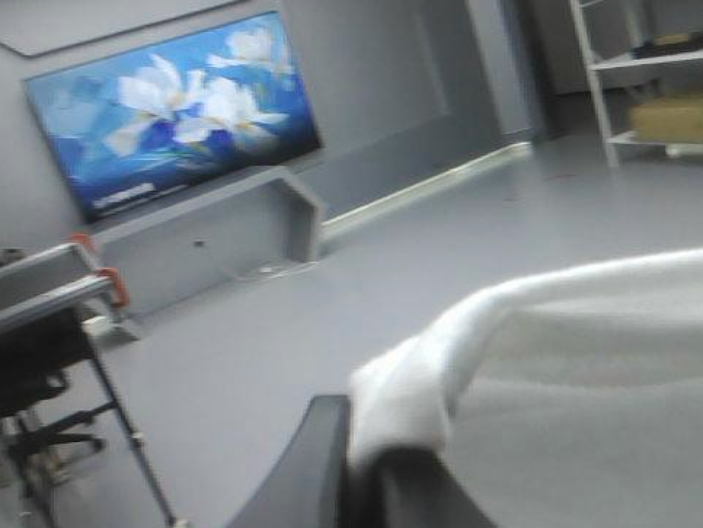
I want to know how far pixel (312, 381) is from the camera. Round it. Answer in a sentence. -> It's about 3.8 metres away.
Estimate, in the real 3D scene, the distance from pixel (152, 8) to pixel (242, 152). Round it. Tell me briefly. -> About 1.2 metres.
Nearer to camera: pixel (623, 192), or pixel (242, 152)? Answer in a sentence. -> That's pixel (623, 192).
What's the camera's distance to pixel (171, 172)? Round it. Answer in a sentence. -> It's about 5.5 metres away.
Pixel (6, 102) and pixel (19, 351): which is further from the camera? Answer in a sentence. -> Pixel (6, 102) is more distant.
